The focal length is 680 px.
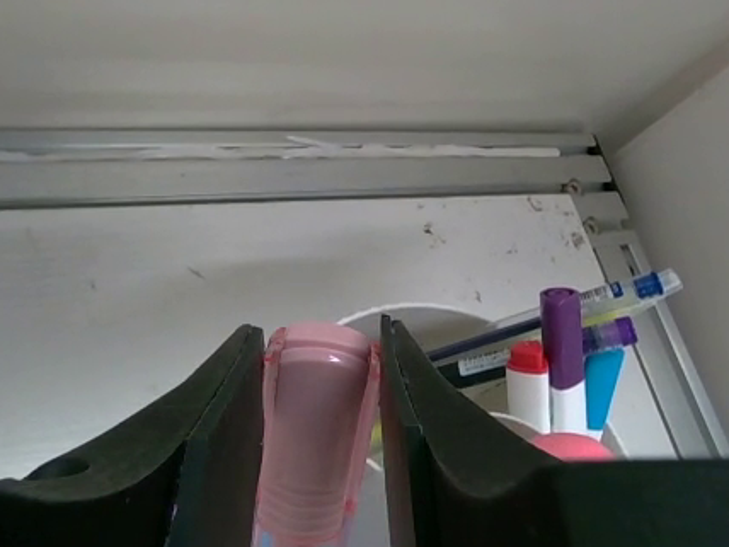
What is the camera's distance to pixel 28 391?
255 millimetres

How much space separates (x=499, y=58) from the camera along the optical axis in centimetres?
36.1

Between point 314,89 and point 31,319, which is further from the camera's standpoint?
point 314,89

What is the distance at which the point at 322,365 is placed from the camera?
0.485ft

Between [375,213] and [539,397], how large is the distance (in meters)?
0.17

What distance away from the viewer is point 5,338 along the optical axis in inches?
10.24

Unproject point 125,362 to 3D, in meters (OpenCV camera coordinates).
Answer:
(-0.098, 0.036, 0.274)

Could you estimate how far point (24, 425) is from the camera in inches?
9.84

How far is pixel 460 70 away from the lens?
1.189ft

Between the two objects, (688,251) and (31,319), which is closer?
(31,319)

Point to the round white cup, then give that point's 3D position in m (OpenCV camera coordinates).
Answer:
(433, 322), at (0.024, 0.017, 0.236)

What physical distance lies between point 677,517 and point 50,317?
0.28 metres

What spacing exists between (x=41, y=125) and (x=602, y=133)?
0.37 metres

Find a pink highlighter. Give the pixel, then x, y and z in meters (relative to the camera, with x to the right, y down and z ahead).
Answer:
(312,469), at (-0.012, 0.044, 0.154)

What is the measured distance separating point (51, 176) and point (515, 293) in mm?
242

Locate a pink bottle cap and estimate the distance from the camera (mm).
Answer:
(574, 443), 161 mm

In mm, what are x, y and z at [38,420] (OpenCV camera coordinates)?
(-124, 55, 252)

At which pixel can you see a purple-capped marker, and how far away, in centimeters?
(561, 331), 20.9 centimeters

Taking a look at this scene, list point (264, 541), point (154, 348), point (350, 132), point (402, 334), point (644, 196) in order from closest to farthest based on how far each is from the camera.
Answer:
1. point (402, 334)
2. point (264, 541)
3. point (154, 348)
4. point (350, 132)
5. point (644, 196)

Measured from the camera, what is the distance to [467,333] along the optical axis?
0.788ft

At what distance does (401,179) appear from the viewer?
0.39 metres

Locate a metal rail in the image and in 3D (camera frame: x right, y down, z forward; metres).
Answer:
(193, 169), at (-0.086, -0.052, 0.335)
